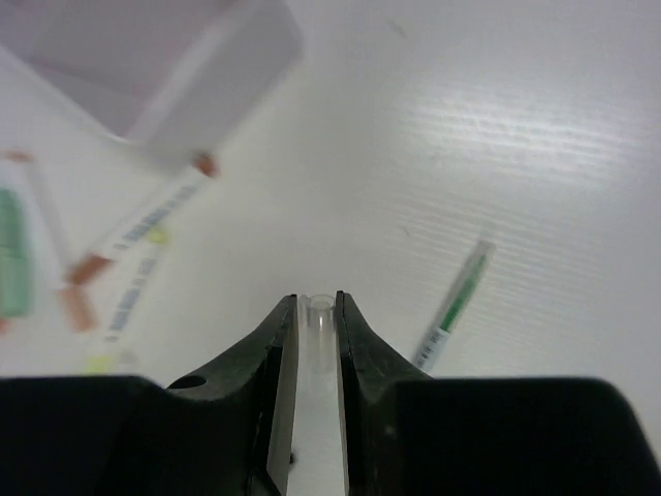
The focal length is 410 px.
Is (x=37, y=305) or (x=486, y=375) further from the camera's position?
(x=37, y=305)

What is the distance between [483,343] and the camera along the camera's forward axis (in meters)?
0.23

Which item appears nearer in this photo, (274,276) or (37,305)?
(274,276)

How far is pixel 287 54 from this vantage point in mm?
211

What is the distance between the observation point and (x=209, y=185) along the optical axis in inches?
9.58

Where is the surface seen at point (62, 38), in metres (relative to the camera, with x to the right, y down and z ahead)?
(-0.108, -0.085, 0.161)

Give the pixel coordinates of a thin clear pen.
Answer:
(321, 333)

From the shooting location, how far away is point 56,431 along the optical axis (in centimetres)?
3.2

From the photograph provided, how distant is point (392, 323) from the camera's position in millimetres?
234

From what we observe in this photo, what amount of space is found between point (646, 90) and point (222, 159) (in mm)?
226

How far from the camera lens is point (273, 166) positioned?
23.6 cm

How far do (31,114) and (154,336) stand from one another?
0.534ft

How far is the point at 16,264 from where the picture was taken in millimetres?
266

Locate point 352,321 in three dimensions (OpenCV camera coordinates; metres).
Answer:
(0.006, 0.020, 0.113)

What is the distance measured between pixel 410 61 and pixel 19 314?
0.29m

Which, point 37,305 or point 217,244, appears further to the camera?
point 37,305

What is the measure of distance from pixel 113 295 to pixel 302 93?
17.4cm

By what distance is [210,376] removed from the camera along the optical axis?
77 mm
